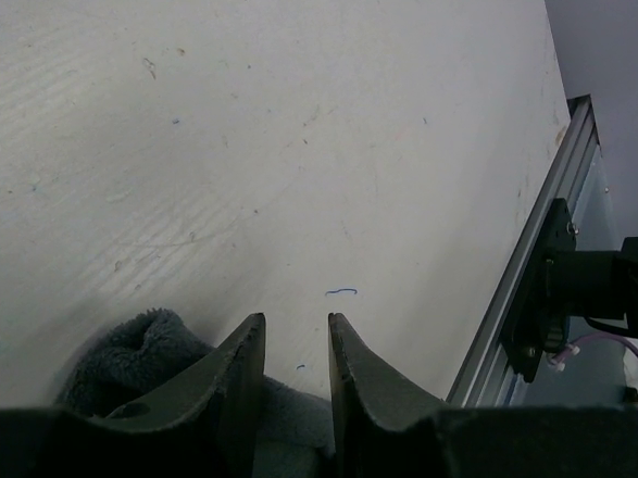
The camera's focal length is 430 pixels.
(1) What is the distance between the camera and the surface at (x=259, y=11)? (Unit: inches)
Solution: approximately 7.4 inches
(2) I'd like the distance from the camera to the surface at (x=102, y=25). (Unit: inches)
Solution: approximately 5.6 inches
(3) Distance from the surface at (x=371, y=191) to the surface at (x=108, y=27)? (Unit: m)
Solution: approximately 0.147 meters
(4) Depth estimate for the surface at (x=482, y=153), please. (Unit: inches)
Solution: approximately 13.5 inches
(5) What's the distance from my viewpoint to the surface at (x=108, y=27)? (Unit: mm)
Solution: approximately 143 millimeters
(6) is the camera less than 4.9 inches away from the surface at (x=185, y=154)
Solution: no
